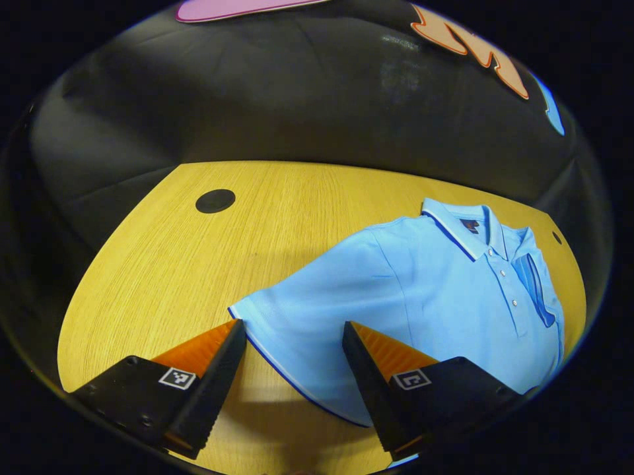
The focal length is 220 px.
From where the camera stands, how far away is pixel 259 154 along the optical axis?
12.35 inches

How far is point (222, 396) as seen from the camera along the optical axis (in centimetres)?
6.4

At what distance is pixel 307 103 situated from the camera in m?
0.247

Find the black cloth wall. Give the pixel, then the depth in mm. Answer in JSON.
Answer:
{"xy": [269, 99], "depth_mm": 238}

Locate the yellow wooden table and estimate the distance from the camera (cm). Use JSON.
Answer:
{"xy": [169, 264], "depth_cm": 15.2}

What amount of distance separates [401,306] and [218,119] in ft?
1.181

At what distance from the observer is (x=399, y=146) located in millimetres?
297

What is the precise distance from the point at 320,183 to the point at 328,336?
0.205m

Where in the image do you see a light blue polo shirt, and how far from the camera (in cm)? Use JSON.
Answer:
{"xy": [439, 297], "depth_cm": 15.5}

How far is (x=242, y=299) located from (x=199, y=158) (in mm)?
306

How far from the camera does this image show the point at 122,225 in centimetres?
18.0

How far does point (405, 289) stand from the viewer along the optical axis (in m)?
0.159

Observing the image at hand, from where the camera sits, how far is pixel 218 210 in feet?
0.687

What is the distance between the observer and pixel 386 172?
31.2cm

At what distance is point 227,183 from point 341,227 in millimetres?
164

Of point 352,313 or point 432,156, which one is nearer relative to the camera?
point 352,313

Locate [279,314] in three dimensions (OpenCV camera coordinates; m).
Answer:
(-0.025, 0.060, 0.135)

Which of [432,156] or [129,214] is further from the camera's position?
[432,156]

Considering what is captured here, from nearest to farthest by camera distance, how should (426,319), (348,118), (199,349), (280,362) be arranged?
(199,349), (280,362), (426,319), (348,118)

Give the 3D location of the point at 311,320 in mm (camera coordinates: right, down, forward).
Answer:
(-3, 65, 135)
